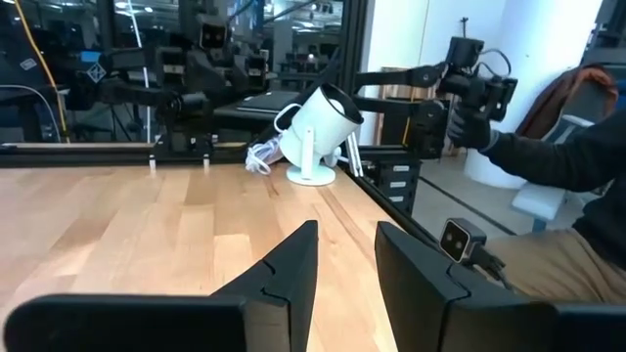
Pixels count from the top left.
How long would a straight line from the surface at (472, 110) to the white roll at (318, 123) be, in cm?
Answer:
~32.4 cm
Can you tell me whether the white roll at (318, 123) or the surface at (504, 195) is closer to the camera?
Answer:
The white roll at (318, 123)
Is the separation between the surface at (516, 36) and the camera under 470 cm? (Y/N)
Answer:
Y
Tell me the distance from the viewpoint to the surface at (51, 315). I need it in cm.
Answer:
~3.6 cm
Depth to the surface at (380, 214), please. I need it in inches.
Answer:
~21.2 in
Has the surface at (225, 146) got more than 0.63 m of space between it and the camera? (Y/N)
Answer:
Y
